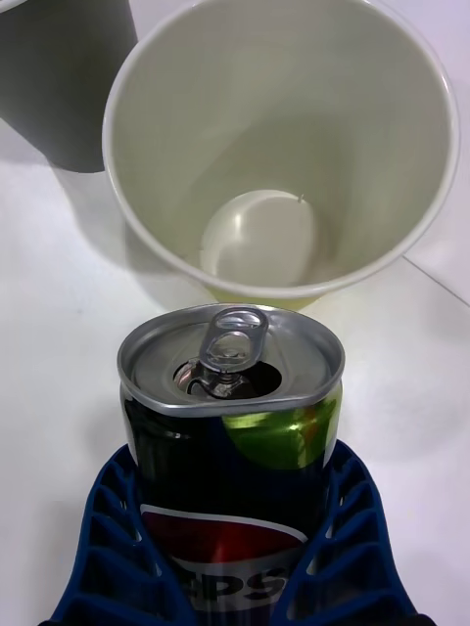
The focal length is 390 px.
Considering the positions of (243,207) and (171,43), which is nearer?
(171,43)

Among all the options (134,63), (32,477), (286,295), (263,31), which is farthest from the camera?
(32,477)

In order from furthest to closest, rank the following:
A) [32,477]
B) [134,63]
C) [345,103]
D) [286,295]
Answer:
[32,477] > [345,103] > [134,63] > [286,295]

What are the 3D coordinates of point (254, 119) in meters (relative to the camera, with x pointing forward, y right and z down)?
(0.347, 0.021, -0.178)

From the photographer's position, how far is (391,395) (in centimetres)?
40.8

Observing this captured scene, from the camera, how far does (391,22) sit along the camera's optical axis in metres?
0.232

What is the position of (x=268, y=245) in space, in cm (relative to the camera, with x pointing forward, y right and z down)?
(44.4, 4.4, -8.1)

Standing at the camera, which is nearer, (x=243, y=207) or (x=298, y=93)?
(x=298, y=93)

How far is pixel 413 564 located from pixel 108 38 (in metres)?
0.565

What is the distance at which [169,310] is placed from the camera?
43.6 cm

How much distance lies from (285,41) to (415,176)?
0.136 meters

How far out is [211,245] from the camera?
0.445 meters

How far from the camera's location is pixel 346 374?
416mm

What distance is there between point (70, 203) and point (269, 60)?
0.292 m

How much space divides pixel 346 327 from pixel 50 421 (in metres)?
0.339

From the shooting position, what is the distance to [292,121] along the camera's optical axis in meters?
0.346

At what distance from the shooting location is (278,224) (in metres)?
0.447

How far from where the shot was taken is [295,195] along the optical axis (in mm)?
446

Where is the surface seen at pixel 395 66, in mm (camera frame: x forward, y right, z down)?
(246, 106, -162)

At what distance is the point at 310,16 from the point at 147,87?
0.119m

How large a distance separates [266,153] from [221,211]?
86 mm

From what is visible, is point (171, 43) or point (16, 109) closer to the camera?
point (171, 43)

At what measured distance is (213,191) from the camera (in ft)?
1.365
